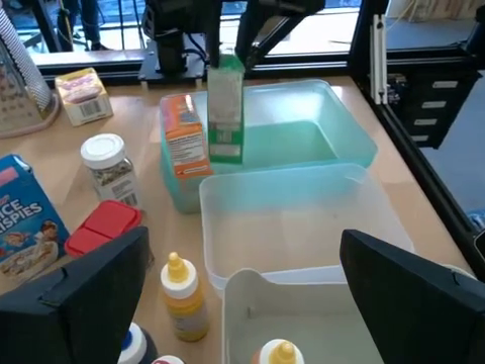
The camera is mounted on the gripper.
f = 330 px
The yellow-capped squeeze bottle near (180,294) — how much sideways and how much up or down to line up? No need to be exact. -> Left by 4 centimeters and down by 11 centimeters
Which side of the fingers is the small white-capped spice jar near (105,167) on, and how far over? No need to be exact. -> Left by 12 centimeters
Please estimate how far the red-lidded box near (102,230) lies ahead of the gripper tips along its pointing axis. No need to be exact. -> Around 17 centimeters
Tell me the gap between the fingertips and the orange carton near (187,135). No need to be exact. -> Around 24 centimeters
